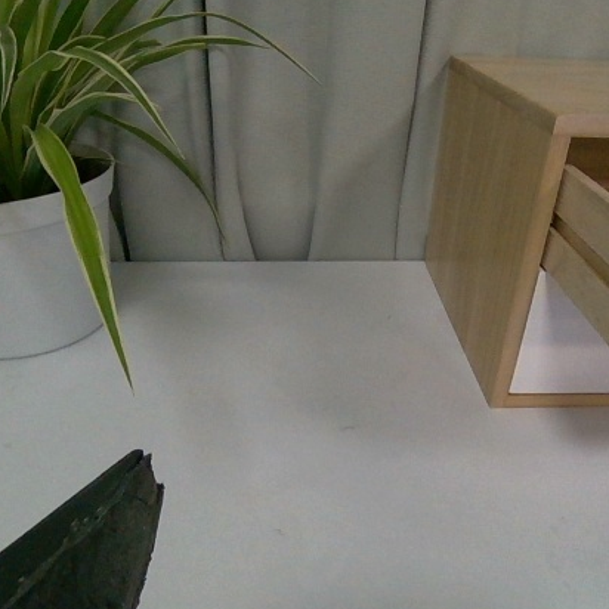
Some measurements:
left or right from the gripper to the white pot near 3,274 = left
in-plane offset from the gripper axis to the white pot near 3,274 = 0.248 m to the left / 0.092 m down
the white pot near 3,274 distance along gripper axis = 0.314 m
